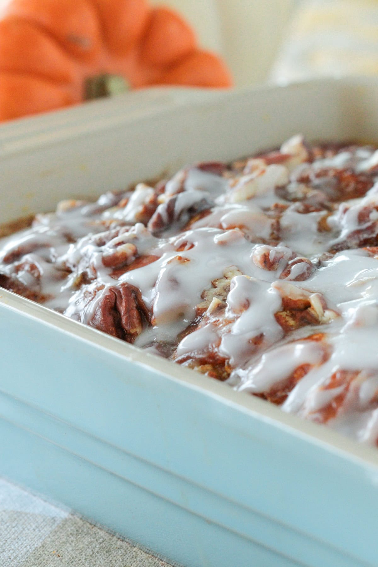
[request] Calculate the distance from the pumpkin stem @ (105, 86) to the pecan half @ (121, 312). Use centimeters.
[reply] 27.1 centimeters
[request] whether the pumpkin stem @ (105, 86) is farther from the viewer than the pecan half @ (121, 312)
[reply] yes
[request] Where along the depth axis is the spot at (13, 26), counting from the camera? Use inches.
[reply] 23.1 inches
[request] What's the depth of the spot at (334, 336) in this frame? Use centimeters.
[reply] 34.9 centimeters
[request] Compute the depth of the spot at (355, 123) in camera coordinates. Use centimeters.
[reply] 60.9 centimeters
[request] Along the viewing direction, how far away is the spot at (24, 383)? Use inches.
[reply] 14.3 inches
